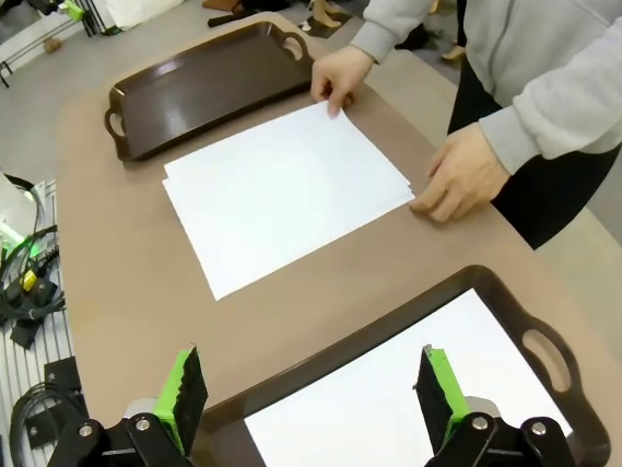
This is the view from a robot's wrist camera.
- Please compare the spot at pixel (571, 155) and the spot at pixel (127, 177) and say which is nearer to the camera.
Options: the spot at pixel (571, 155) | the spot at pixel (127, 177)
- the spot at pixel (571, 155)
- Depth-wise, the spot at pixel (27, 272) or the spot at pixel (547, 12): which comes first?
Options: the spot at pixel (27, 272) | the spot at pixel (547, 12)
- the spot at pixel (547, 12)
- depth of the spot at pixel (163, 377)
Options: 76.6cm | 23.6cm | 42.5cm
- 42.5cm
